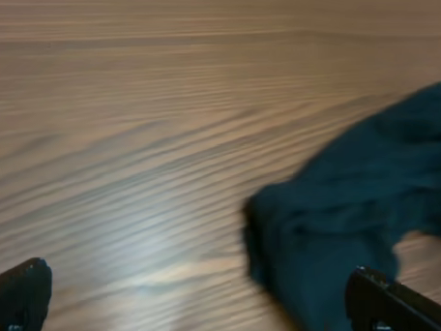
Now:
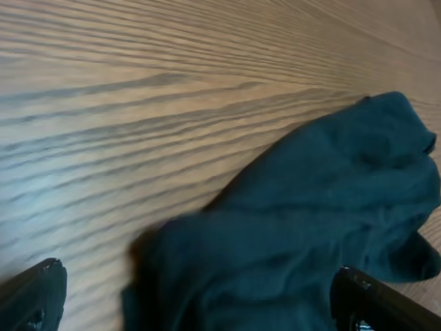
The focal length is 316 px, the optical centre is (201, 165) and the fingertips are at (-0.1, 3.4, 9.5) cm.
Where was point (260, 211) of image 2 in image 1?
[318, 183]
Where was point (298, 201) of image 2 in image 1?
[345, 174]
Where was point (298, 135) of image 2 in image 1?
[349, 131]
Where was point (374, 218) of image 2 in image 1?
[421, 181]
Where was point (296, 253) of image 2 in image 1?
[347, 206]
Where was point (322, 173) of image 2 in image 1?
[367, 153]
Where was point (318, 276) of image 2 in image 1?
[372, 224]
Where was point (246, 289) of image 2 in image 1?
[314, 226]
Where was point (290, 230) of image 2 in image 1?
[340, 192]
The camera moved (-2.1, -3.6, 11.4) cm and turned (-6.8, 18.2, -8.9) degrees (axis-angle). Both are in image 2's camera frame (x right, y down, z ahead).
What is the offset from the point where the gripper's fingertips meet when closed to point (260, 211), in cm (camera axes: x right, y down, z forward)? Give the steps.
Same point in image 1: (318, 183)
Lens distortion: small
Corrected for the turn = (318, 183) rotated by (6.8, -18.2, 8.9) degrees = (212, 155)
Disparity in y = 155 - 211 = -56 px
Pixels from centre = 155 - 165 = -10 px
Depth = (focal length × move down - pixels from centre × move ahead) / disparity = (316 × (-3.6) - (-10) × 11.4) / (-56) = (-1137.6 - (-114)) / (-56) = -1023.6 / (-56) = 18.3 cm
Right of the camera = (x - centre x) × depth / focal length = (260 - 201) × 18.3 / 316 = 3.4 cm
Down from the camera = (y - centre y) × depth / focal length = (211 - 165) × 18.3 / 316 = 2.7 cm
From the fingertips = (right, down, depth) - fingertips = (3.4, 2.7, 18.3) - (-0.1, 3.4, 9.5) = (3.5, -0.7, 8.8) cm
Between the fingers? no
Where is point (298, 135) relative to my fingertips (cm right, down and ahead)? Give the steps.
Same point in image 1: (349, 131)
Lens distortion: small
Corrected for the turn = (349, 131) rotated by (6.8, -18.2, 8.9) degrees = (247, 111)
Disparity in x = 247 - 298 = -51 px
Pixels from centre = 247 - 201 = 46 px
Depth = (focal length × move right - pixels from centre × move ahead) / disparity = (316 × (-2.1) - 46 × 11.4) / (-51) = (-663.6 - 524.4) / (-51) = -1188 / (-51) = 23.3 cm
Right of the camera = (x - centre x) × depth / focal length = (298 - 201) × 23.3 / 316 = 7.2 cm
Down from the camera = (y - centre y) × depth / focal length = (135 - 165) × 23.3 / 316 = -2.2 cm
From the fingertips = (right, down, depth) - fingertips = (7.2, -2.2, 23.3) - (-0.1, 3.4, 9.5) = (7.3, -5.6, 13.8) cm
Between the fingers? no
